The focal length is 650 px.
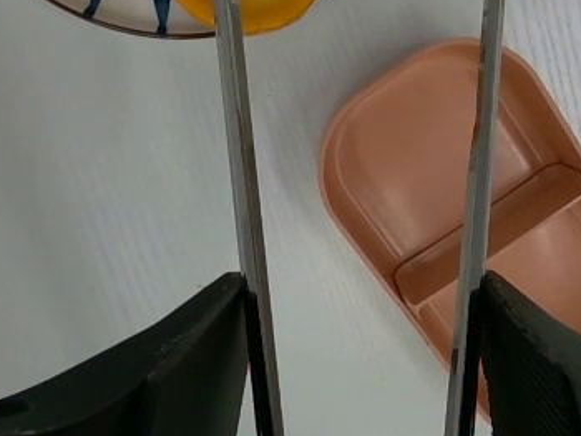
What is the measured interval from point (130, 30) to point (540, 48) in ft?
0.600

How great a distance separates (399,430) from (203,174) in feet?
0.552

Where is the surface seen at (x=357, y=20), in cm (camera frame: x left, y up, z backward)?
(-3.0, 8.9, -28.8)

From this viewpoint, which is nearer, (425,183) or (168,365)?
(168,365)

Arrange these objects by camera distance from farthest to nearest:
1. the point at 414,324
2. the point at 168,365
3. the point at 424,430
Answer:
the point at 424,430, the point at 414,324, the point at 168,365

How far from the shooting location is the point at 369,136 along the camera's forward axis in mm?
297

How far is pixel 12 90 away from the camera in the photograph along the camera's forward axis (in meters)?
0.299

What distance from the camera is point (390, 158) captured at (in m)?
0.300

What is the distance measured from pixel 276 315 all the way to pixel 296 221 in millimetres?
50

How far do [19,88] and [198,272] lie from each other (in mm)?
115

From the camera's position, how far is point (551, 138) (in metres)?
0.280

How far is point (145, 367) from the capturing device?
0.094 m

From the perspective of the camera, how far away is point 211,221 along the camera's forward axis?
0.313 meters

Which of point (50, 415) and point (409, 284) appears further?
point (409, 284)

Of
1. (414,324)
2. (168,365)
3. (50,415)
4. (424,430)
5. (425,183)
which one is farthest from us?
(424,430)

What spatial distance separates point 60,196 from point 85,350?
7.8 cm

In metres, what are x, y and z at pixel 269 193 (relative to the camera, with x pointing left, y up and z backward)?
(0.009, 0.012, -0.309)

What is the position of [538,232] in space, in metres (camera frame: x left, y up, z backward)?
(-0.121, -0.007, -0.306)

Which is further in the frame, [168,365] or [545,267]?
[545,267]

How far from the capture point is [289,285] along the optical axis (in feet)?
1.054

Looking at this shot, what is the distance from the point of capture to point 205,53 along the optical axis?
0.293 meters

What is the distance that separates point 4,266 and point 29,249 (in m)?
0.015

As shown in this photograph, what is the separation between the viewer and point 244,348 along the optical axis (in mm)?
143
